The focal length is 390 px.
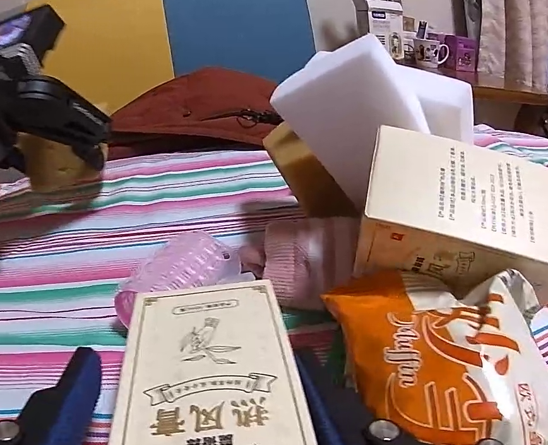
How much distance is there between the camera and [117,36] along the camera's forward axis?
83.4 centimetres

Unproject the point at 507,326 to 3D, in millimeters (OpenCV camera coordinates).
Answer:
(75, 30, 102)

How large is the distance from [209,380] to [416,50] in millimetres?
1353

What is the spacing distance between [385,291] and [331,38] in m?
1.309

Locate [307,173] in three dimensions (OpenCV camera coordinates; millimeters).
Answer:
(19, -28, 218)

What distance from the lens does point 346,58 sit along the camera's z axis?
154 mm

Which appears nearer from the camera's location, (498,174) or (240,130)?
(498,174)

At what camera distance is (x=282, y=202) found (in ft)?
1.059

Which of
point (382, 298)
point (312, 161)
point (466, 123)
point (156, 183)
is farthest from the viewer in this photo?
point (156, 183)

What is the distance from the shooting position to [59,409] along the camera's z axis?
0.248 feet

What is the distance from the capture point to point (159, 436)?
80mm

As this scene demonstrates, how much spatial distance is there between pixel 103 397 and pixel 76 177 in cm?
23.0

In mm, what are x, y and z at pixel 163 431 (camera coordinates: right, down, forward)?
(-25, 50, 81)

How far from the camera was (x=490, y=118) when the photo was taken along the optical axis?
110.5 cm

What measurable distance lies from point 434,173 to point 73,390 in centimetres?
14.6

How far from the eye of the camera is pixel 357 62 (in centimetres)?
15.0

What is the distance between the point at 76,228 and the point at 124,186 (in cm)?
8.4

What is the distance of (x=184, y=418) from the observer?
84mm

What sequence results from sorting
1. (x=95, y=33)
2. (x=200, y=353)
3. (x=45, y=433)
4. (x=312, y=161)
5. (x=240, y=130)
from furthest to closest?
(x=95, y=33) → (x=240, y=130) → (x=312, y=161) → (x=200, y=353) → (x=45, y=433)

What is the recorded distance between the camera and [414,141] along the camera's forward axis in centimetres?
15.5

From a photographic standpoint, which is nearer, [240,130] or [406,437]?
[406,437]

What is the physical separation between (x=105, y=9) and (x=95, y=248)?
2.763 feet

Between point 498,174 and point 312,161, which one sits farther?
point 312,161
